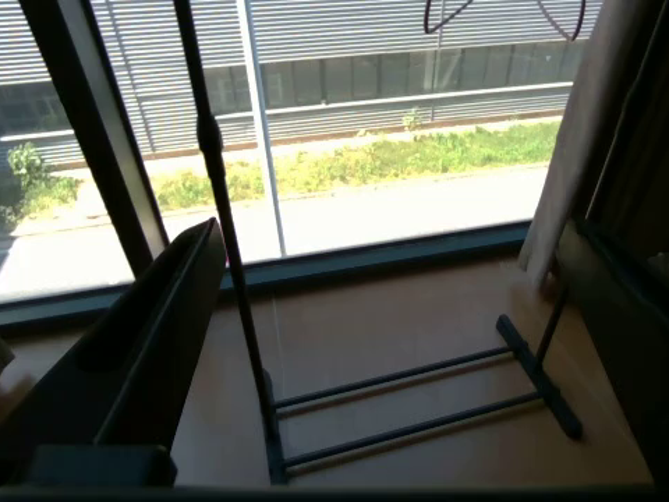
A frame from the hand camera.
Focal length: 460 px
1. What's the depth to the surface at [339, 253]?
5.0 feet.
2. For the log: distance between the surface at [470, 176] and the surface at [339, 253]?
roughly 1.7 feet
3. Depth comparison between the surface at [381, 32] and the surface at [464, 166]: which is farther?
The farther one is the surface at [464, 166].
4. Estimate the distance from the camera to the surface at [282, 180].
Estimated at 4.7 feet.
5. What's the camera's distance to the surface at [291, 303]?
Looks like 4.6 feet.
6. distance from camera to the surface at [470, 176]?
About 5.0 feet from the camera.
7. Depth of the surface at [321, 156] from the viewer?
4.6 feet from the camera.
